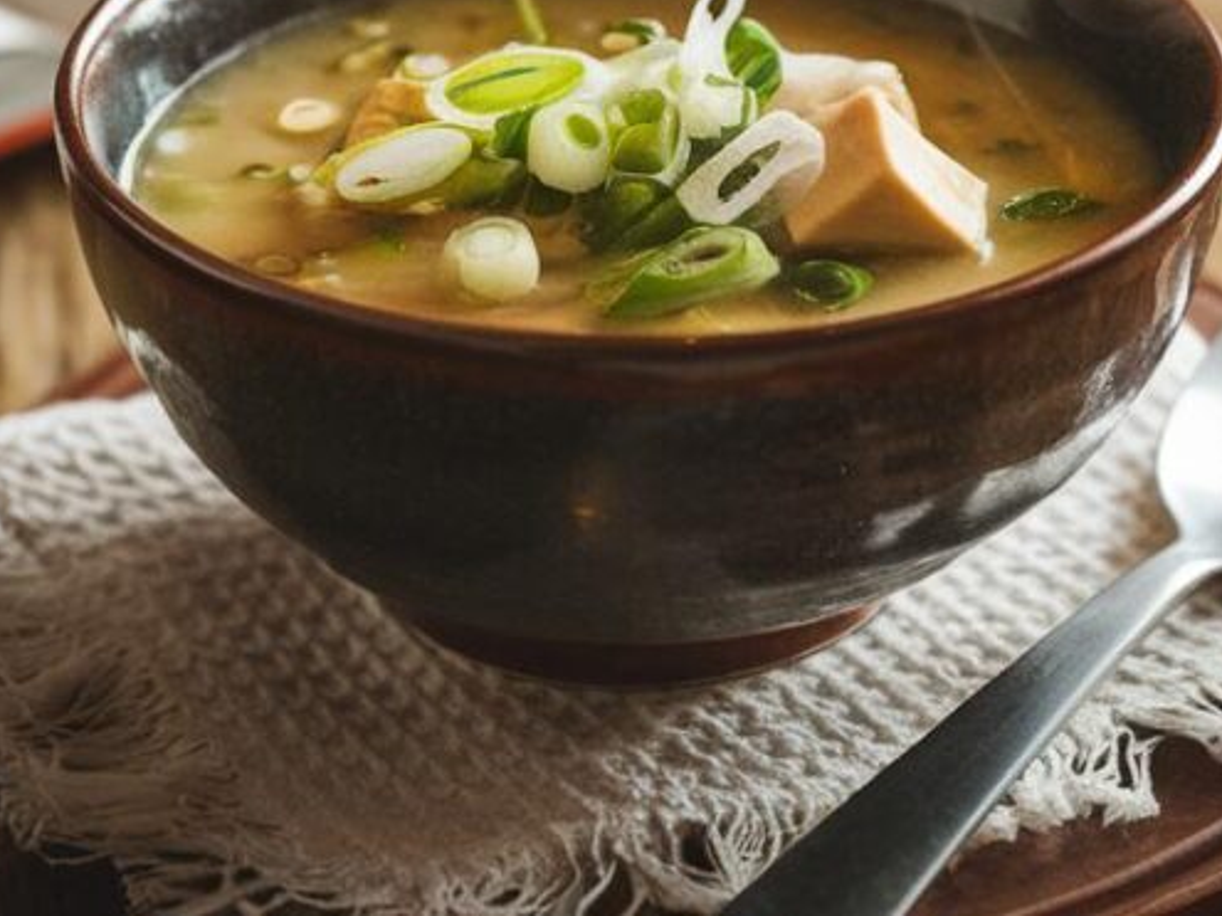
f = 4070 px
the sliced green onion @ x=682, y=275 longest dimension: 2 centimeters
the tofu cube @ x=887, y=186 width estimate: 2 centimeters
